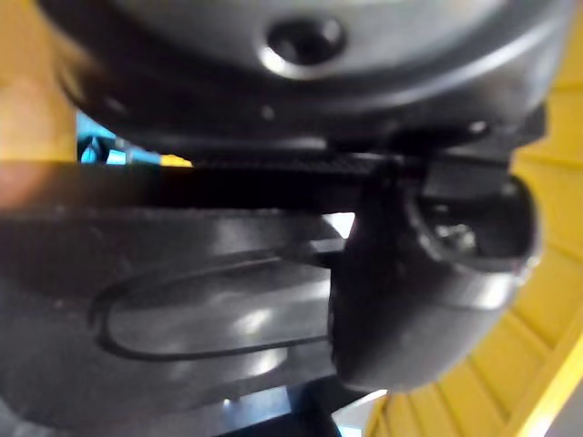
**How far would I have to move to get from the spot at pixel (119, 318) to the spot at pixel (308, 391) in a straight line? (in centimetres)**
Close to 10.4 cm.

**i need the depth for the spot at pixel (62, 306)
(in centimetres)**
Roughly 7.1 cm.

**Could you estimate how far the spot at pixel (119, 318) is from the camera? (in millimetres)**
About 78 mm.

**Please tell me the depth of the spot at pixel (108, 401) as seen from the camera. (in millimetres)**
Somewhere near 95 mm.

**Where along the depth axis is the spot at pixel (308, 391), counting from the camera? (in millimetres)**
145 mm, roughly.

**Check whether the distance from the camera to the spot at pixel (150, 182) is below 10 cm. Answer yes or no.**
Yes

